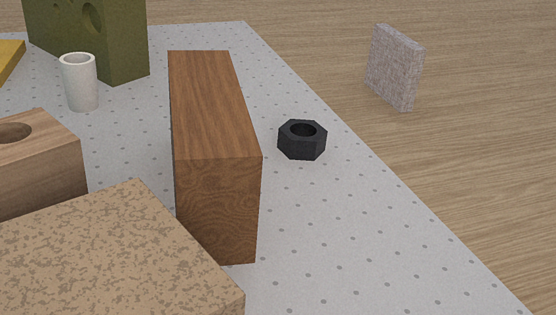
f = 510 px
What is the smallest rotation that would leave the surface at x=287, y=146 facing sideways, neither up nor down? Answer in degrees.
0

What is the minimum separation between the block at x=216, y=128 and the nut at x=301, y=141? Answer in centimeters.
4.4

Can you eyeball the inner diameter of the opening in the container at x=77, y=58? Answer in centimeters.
2.4

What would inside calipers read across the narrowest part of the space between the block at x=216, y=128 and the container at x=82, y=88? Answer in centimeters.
9.2

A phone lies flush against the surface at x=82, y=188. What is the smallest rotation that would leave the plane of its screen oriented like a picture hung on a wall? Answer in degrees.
0

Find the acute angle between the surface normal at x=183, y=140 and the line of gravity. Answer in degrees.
0

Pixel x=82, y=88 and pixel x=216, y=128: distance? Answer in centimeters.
22.0

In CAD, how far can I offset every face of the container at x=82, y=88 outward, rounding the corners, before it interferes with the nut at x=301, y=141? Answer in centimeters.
18.3

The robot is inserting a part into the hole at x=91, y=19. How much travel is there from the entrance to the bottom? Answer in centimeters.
0.8

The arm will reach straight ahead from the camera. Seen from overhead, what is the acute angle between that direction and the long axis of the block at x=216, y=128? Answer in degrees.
15

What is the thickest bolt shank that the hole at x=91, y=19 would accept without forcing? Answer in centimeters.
3.3

